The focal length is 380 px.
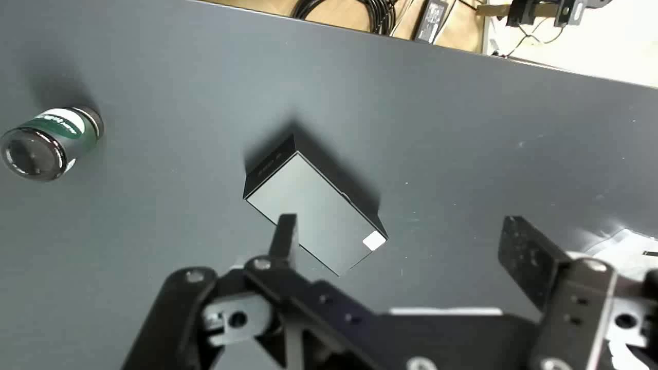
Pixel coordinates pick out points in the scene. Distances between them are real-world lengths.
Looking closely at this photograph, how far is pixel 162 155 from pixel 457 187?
467 mm

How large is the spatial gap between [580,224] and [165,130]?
74.0cm

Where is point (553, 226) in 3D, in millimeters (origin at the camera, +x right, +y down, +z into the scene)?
(415, 74, 705)

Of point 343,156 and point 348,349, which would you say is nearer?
point 348,349

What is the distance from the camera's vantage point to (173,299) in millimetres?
97

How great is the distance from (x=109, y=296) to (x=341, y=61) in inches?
21.41

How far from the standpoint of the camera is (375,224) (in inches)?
22.41

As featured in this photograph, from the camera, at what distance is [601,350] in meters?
0.08

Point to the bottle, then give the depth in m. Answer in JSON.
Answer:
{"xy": [57, 139], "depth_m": 0.408}

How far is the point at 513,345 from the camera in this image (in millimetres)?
86

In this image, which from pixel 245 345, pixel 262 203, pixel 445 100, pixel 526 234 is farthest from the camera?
pixel 245 345

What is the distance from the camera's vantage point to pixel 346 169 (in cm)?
59.3

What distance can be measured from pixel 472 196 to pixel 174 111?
1.608 feet

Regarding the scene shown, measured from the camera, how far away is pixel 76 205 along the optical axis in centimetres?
55.7

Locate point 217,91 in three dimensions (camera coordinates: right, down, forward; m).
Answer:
(-0.155, -0.130, 0.512)

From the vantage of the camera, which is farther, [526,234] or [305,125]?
[305,125]

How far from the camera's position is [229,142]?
0.55m

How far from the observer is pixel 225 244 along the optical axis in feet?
2.05
